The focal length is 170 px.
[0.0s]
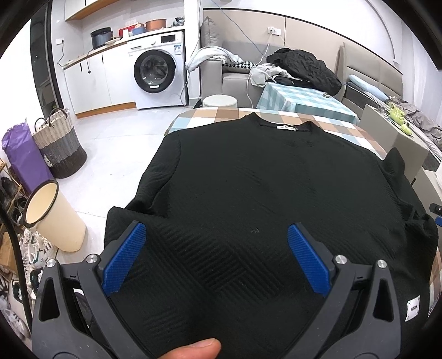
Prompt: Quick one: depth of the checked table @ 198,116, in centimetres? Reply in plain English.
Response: Roughly 56.1 cm.

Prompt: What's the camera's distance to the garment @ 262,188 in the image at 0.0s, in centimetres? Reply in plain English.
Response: It's about 29.1 cm away.

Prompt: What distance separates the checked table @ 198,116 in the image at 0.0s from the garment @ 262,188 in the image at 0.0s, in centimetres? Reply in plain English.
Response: That's roughly 37.9 cm.

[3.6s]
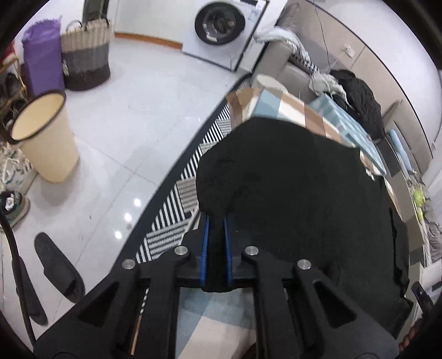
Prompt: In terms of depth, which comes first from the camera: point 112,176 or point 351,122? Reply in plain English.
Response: Closer: point 112,176

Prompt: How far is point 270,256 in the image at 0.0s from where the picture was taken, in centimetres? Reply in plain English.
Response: It's 18.3 cm away.

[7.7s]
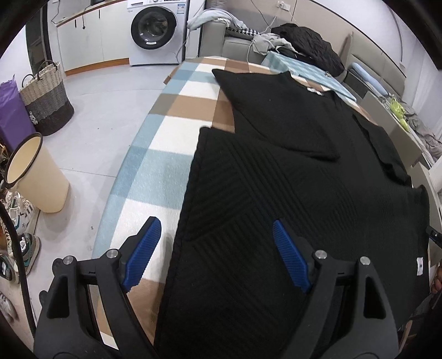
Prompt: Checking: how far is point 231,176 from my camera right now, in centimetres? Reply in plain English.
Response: 16.0 cm from the camera.

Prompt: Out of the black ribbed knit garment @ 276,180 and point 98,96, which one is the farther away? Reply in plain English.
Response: Farther: point 98,96

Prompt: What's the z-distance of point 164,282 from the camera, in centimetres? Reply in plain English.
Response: Estimated at 11.6 cm.

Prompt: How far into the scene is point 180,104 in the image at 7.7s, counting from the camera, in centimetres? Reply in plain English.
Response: It's roughly 26.9 cm from the lens.

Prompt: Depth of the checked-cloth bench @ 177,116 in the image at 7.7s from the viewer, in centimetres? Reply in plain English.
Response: I'd estimate 24.8 cm.

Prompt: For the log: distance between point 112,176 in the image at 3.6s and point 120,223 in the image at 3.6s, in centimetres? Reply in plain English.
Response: I get 22.3 cm.

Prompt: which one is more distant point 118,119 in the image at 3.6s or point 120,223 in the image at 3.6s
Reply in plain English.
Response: That would be point 118,119 in the image at 3.6s.

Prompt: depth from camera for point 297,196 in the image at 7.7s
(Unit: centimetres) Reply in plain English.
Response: The camera is 15.9 cm from point 297,196 in the image at 7.7s.

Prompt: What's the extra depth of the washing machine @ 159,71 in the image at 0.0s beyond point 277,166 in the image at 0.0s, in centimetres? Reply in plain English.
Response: 134.2 cm more distance.

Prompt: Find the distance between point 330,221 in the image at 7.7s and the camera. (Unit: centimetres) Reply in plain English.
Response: Roughly 14.9 cm from the viewpoint.

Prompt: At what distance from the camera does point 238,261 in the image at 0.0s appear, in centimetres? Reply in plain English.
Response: Depth: 17.8 cm.

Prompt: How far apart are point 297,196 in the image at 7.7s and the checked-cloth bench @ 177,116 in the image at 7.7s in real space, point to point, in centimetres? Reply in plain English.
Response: Approximately 20.2 cm.

